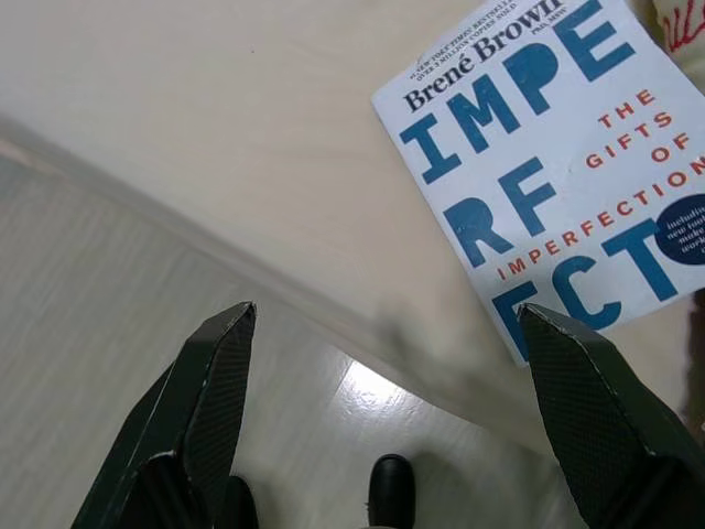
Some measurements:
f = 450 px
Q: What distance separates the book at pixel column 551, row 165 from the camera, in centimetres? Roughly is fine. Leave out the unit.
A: 22
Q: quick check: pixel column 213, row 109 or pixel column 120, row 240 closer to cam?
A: pixel column 213, row 109
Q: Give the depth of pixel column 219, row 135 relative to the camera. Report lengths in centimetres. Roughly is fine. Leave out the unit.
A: 30
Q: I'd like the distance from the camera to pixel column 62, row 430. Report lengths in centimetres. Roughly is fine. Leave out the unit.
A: 78
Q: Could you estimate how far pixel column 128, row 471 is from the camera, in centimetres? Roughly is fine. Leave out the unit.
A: 6
